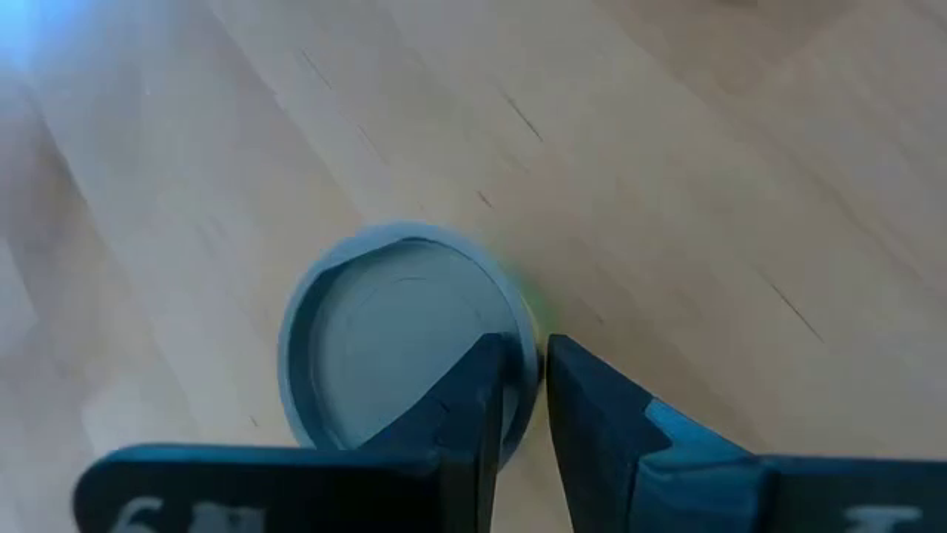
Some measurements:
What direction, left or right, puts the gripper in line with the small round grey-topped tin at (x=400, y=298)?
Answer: left
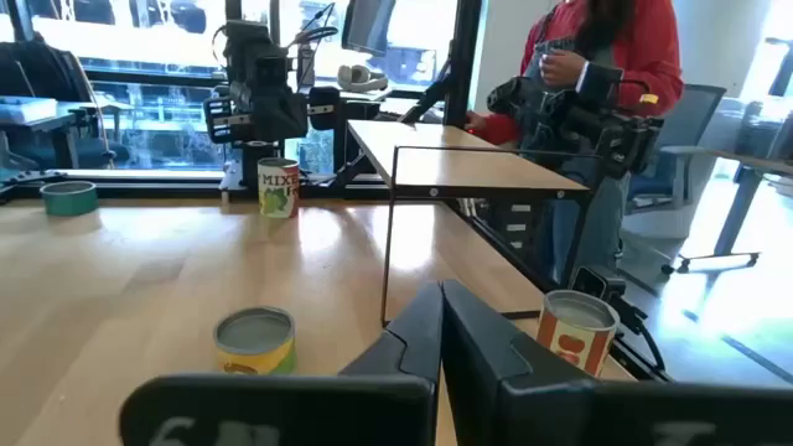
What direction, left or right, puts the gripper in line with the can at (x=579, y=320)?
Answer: right
